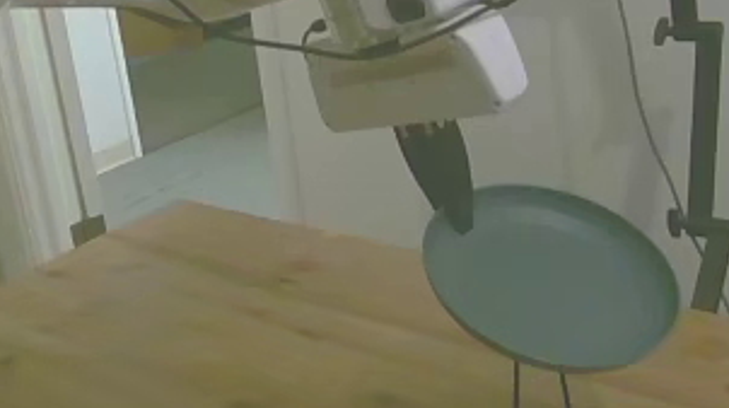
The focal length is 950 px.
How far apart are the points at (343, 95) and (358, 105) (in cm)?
1.6
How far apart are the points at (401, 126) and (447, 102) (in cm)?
6.7
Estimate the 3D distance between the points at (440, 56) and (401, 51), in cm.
3.7
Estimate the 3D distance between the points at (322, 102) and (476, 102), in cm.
16.7
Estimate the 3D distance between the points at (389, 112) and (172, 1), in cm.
18.9
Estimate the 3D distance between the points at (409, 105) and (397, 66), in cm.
3.1
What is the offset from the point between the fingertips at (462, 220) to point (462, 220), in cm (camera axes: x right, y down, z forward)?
-0.2, -0.2, -1.3
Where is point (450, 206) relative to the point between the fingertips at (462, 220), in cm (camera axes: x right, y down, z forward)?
-1.2, -1.3, -1.4
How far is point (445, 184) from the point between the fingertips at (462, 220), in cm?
4.0
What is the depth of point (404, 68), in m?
0.717
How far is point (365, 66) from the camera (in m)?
0.747
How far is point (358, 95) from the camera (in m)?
0.763
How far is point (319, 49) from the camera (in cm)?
77.6
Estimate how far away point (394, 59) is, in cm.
72.0
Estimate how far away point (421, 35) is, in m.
0.674
